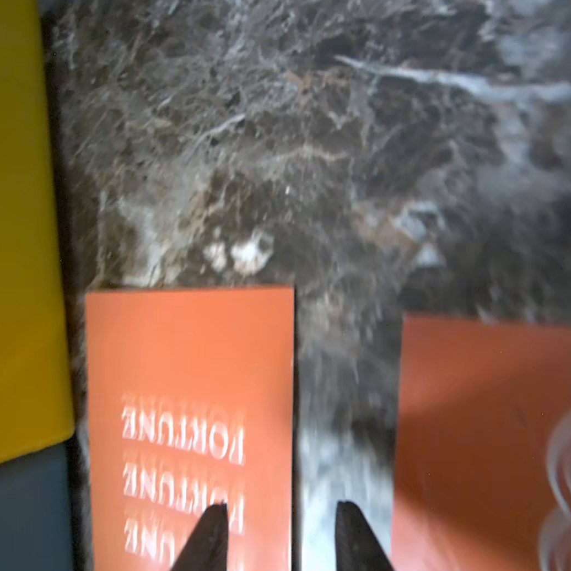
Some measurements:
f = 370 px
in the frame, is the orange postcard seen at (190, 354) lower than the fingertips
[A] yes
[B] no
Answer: B
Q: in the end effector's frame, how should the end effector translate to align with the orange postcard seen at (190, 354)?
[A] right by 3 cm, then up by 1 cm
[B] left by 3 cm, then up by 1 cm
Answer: B
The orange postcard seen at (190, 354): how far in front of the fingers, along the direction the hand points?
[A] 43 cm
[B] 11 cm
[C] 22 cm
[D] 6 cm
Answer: D
